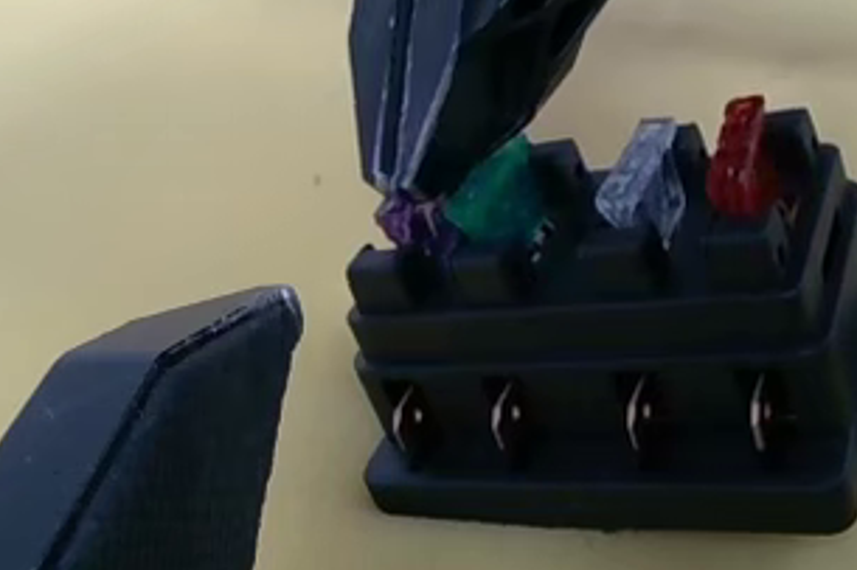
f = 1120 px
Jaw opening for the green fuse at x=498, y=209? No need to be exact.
1 cm.

